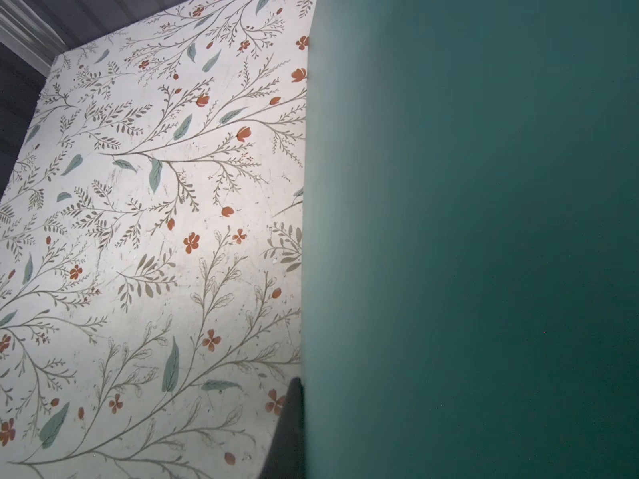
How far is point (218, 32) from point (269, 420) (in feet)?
1.221

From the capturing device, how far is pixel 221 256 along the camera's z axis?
0.211 m

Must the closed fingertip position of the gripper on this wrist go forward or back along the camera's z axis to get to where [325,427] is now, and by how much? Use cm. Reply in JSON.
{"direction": "back", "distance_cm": 2.2}

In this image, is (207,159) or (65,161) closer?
(207,159)

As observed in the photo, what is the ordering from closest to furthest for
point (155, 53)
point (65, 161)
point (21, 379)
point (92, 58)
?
point (21, 379) → point (65, 161) → point (155, 53) → point (92, 58)

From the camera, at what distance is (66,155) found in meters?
0.306

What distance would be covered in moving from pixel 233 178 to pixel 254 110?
70mm

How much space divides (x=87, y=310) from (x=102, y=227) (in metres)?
0.076

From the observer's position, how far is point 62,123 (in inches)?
13.00

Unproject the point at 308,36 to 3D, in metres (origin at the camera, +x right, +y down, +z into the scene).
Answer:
(-0.012, -0.190, 0.270)

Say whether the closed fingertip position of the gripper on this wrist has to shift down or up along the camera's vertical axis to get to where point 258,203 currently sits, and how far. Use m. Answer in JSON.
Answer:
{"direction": "up", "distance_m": 0.079}

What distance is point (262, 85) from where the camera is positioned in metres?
0.263

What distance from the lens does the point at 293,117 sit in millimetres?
240

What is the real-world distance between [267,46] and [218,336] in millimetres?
271

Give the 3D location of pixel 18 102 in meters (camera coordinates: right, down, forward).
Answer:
(-0.454, -0.193, 0.379)

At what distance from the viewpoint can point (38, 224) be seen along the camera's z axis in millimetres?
279

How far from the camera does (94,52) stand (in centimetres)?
36.7

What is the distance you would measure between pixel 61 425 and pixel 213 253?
0.556 feet

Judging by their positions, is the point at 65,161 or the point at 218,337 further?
the point at 65,161

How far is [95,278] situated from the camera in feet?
0.773

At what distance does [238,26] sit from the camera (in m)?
0.304

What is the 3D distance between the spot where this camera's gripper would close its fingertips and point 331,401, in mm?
15

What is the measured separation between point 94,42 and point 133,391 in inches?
18.08

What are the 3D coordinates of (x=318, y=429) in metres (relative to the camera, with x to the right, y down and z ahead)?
(-0.001, 0.047, 0.071)

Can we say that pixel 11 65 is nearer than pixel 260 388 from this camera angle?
No

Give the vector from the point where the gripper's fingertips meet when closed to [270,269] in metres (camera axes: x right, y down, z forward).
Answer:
(-0.030, -0.030, 0.104)

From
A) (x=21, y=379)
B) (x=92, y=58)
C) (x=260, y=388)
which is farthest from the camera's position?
(x=92, y=58)
